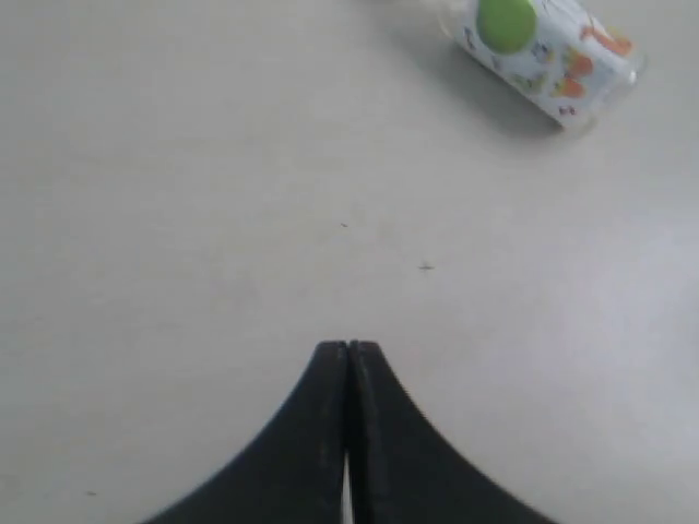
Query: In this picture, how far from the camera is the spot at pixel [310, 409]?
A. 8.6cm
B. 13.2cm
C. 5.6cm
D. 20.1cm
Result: A
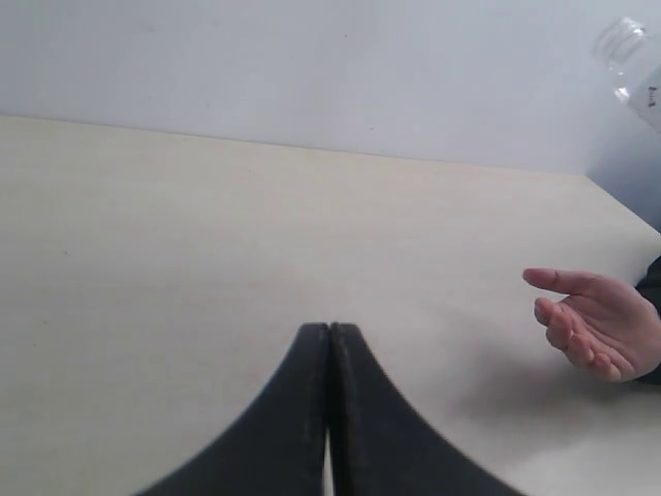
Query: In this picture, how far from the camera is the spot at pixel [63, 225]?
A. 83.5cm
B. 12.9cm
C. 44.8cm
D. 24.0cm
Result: C
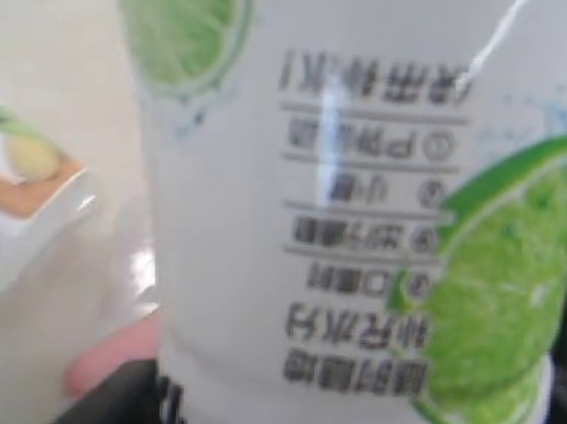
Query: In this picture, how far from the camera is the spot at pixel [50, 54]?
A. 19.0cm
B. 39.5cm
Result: B
